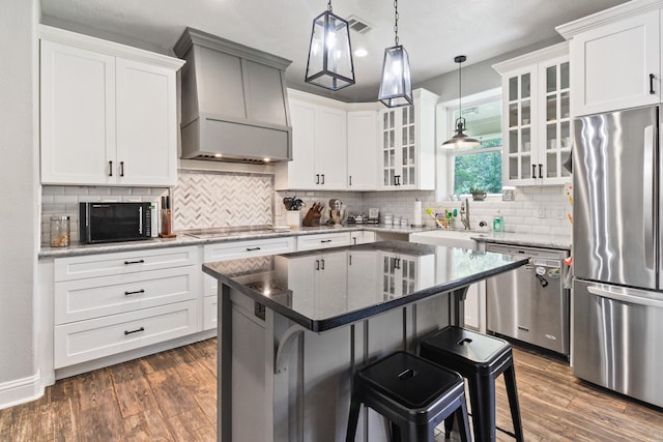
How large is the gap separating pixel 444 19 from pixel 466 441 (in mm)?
3010

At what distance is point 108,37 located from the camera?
122 inches

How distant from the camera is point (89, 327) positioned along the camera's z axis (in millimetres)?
2514

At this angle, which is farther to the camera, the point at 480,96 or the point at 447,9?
the point at 480,96

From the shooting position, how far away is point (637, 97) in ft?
7.00

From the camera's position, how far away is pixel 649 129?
2057mm

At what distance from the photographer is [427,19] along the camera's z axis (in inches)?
113

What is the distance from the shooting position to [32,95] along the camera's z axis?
7.26 feet

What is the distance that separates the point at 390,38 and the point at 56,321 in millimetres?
3507

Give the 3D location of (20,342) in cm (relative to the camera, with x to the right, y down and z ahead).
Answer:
(-198, 77, 220)

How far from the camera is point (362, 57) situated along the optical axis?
11.9 feet

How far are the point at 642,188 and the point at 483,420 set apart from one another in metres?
1.73

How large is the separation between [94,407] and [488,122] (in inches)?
172

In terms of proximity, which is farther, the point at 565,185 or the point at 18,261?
the point at 565,185

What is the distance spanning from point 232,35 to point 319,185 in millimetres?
1833

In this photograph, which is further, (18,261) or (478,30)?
(478,30)

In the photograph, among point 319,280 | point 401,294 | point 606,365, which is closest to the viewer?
point 401,294

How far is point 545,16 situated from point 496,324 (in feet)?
8.63

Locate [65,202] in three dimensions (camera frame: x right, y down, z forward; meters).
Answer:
(-2.22, -0.16, 2.89)

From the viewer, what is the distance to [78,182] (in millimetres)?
2654

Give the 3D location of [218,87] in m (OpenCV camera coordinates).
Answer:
(-1.07, -1.26, 3.25)

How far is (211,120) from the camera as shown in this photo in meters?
3.13

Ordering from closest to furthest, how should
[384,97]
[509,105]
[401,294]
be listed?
[401,294] < [384,97] < [509,105]
